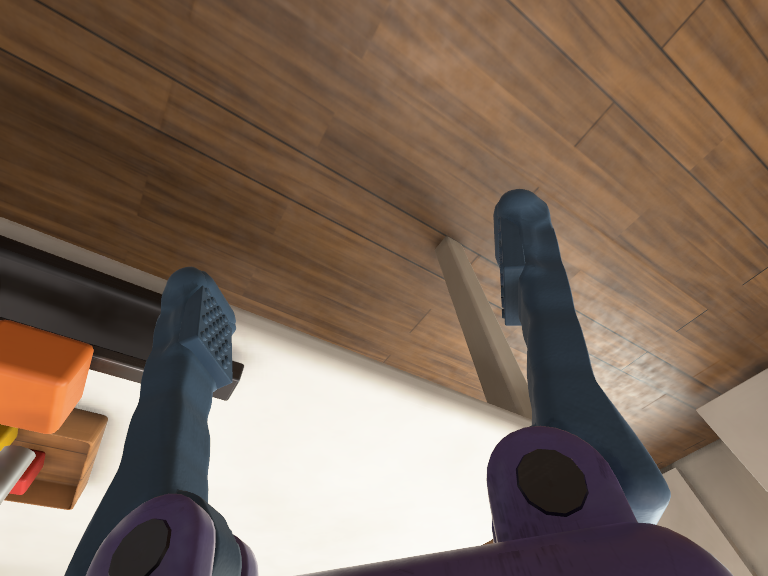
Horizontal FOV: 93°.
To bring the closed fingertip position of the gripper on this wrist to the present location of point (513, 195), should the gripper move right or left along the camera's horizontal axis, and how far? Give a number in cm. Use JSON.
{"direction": "right", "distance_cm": 5.1}

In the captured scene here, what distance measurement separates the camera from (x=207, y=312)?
4.60 inches

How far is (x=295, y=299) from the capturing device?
1.31 meters

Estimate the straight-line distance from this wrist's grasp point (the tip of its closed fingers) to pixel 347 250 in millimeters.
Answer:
1083

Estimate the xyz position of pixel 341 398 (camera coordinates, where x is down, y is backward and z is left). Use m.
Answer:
(0.130, -0.428, 0.050)

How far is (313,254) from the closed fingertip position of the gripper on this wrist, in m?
1.10

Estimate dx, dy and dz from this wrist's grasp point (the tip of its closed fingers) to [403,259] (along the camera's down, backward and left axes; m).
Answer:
(-0.087, -1.107, -0.077)

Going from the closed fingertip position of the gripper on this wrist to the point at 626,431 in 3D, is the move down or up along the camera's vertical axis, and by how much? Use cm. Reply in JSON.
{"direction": "down", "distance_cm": 3.3}

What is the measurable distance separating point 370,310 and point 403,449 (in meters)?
0.88

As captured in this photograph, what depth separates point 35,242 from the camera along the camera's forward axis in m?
0.31

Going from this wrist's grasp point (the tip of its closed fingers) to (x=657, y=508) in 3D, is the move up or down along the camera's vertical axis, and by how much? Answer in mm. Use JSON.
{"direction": "down", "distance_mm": 41}

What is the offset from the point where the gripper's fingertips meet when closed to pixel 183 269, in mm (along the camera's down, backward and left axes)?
(4, 10, 58)

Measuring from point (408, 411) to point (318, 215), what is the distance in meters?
0.81

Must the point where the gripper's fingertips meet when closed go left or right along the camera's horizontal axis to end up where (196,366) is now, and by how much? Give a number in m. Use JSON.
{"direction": "left", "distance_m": 0.043}

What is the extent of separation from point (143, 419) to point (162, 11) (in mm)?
1069

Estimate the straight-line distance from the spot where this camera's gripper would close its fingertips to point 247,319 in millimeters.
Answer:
282

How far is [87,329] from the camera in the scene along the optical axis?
1.039 ft

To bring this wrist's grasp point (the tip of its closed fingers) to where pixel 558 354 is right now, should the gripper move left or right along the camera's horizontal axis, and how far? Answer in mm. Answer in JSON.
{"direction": "right", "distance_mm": 45}

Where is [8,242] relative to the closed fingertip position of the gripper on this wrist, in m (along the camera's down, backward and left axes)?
(-0.025, -0.142, 0.275)

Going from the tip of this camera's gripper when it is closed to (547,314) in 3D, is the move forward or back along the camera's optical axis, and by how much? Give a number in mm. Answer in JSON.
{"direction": "back", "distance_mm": 53}
